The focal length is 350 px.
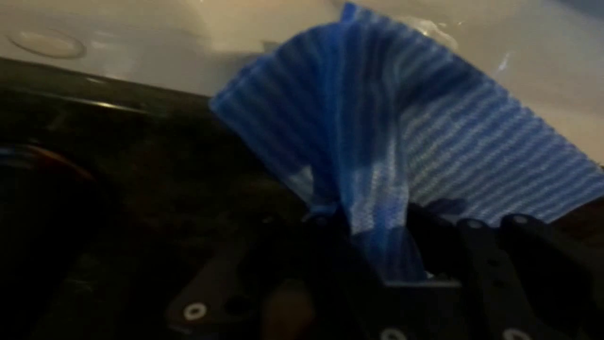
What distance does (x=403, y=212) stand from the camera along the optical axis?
134 millimetres

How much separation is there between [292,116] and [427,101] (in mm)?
58

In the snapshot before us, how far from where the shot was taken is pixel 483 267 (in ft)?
0.30

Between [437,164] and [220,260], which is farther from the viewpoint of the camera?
[437,164]

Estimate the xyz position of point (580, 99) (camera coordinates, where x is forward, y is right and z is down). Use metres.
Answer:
(0.195, 0.155, -0.041)

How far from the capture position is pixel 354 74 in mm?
132

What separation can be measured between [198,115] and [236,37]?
4.7 centimetres

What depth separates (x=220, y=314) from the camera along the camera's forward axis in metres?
0.08

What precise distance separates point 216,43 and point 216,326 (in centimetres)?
13.6

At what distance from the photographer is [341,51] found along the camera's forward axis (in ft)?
0.43

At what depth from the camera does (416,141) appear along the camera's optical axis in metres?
0.15

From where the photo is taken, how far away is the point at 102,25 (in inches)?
6.40

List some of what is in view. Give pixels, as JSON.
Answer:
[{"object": "blue cloth", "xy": [472, 141]}]

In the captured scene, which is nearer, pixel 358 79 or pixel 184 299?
pixel 184 299

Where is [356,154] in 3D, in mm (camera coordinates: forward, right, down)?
(135, 20, -7)

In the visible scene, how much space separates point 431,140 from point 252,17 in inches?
4.01

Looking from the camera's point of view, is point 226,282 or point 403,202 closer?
point 226,282

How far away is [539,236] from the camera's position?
4.52 inches
